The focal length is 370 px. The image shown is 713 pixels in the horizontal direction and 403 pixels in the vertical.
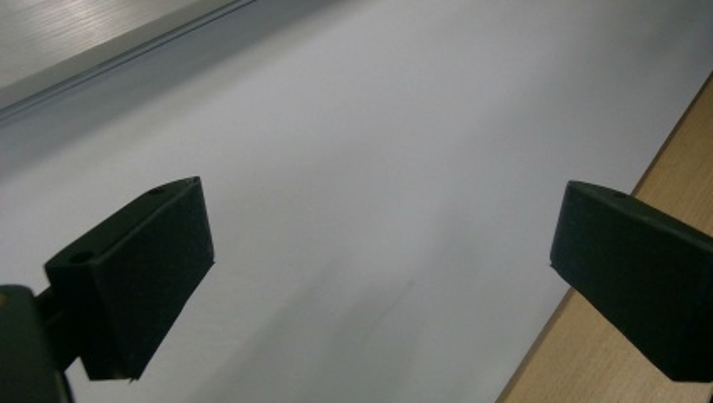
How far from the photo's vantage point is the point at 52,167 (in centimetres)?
16.8

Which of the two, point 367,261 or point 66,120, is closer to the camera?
point 367,261

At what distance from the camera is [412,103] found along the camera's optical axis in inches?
7.74

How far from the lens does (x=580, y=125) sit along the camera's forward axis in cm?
19.1

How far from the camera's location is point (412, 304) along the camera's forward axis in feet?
0.44

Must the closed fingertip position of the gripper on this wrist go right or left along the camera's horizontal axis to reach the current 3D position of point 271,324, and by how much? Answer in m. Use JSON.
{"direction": "left", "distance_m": 0.040}

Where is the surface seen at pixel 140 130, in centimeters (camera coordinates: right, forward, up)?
(-10.8, 18.2, 3.6)

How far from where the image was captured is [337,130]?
0.18 metres

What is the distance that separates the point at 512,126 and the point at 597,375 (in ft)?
0.39

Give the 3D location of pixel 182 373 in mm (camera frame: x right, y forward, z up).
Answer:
(-58, 121, -57)

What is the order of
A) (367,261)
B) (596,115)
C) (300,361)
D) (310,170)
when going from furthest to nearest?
1. (596,115)
2. (310,170)
3. (367,261)
4. (300,361)

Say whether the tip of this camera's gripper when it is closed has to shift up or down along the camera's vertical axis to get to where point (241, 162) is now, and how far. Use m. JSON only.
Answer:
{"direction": "up", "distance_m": 0.021}

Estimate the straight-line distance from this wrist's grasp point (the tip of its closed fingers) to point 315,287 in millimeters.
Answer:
48

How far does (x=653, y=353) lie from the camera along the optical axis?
0.219 feet

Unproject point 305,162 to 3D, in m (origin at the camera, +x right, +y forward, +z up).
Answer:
(-0.024, 0.173, 0.019)

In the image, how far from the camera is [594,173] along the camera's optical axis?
0.567 feet

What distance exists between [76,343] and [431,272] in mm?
112

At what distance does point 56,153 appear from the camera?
0.17 metres

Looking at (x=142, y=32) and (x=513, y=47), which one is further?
(x=513, y=47)

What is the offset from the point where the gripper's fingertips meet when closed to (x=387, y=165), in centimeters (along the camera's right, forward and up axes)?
(0.5, 6.1, 1.9)

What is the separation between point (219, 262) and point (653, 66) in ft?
0.88

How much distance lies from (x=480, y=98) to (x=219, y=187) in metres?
0.14

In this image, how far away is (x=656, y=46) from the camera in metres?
0.23

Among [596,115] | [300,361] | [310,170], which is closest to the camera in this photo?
[300,361]

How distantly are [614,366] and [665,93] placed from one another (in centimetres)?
16.9

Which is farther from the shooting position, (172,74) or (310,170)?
(172,74)

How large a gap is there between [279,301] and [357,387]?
0.04 m
